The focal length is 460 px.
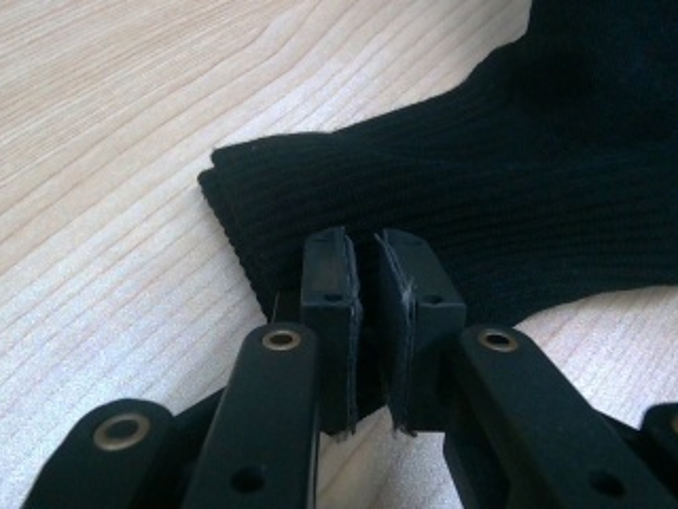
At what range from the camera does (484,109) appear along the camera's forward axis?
0.140 metres

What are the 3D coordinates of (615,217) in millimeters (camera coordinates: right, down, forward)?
(66, -9, 113)

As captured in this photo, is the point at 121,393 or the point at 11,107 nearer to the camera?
the point at 121,393

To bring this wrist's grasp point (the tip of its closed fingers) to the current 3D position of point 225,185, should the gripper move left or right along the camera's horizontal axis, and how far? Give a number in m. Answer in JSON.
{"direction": "left", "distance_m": 0.032}

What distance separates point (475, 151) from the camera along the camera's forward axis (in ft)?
0.422

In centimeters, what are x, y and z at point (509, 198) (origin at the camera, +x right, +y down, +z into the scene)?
(4.1, -1.4, 11.2)

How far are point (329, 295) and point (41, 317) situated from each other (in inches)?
3.18

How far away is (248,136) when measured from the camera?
14.0 cm

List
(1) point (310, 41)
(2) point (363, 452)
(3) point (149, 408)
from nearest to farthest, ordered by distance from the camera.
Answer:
(3) point (149, 408) < (2) point (363, 452) < (1) point (310, 41)

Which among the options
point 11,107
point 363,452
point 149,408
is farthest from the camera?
point 11,107

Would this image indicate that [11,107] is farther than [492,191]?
Yes

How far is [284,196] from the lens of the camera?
10.2 cm

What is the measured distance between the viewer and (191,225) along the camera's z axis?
0.125 m

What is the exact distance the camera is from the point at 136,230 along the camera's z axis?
0.123m

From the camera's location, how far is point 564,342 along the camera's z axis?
116mm

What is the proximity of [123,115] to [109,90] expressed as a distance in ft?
0.042

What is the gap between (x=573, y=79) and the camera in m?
0.145

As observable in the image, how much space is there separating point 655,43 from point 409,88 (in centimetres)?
8.5

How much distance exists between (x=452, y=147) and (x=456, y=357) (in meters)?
0.075

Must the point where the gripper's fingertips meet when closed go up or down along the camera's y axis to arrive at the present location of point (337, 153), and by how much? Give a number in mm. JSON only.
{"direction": "up", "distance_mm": 30}

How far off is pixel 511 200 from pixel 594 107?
61mm

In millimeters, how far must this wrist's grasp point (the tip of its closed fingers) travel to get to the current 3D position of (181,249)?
49

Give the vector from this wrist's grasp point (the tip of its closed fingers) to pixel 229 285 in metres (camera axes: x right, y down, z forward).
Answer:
(-0.034, 0.002, 0.005)

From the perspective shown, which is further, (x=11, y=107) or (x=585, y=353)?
(x=11, y=107)

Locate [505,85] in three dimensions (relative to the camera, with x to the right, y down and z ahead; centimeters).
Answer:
(5.2, -5.3, 14.6)

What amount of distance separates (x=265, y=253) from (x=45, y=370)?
2.37 inches

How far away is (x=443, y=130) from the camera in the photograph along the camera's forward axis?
0.438ft
